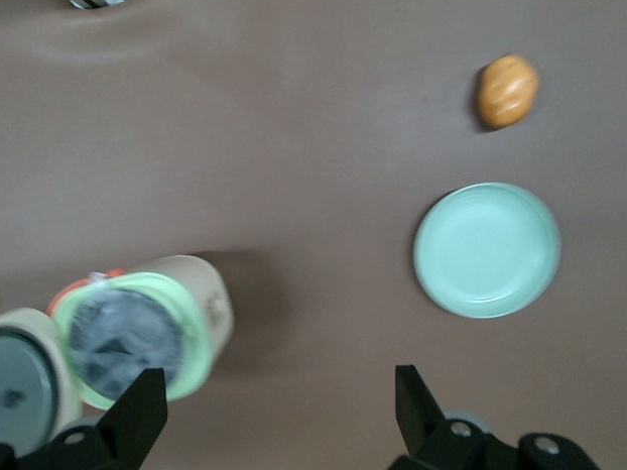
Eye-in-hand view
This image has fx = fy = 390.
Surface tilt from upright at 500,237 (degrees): 89
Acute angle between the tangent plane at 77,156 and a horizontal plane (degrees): 0
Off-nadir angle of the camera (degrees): 10
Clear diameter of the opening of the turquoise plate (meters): 0.189
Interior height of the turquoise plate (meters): 0.015
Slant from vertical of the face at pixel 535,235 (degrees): 69
